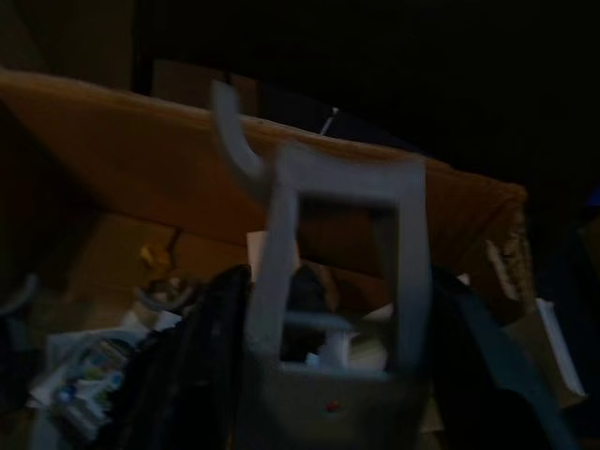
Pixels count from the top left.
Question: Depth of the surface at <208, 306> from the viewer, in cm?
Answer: Roughly 8.3cm

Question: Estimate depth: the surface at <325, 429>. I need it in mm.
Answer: Roughly 82mm

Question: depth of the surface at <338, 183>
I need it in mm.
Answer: Roughly 91mm

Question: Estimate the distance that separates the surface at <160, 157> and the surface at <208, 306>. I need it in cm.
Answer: Roughly 27.3cm

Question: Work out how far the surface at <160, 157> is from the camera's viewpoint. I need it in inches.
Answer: Roughly 12.8in

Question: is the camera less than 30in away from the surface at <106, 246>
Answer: Yes

